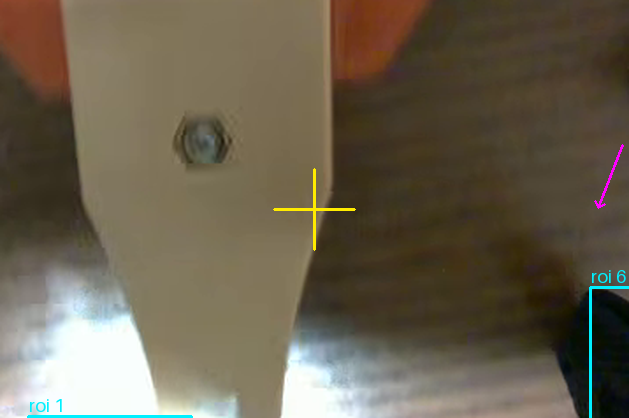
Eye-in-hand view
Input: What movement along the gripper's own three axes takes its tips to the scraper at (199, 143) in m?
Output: left: 0.005, then up: 0.040, then back: 0.004
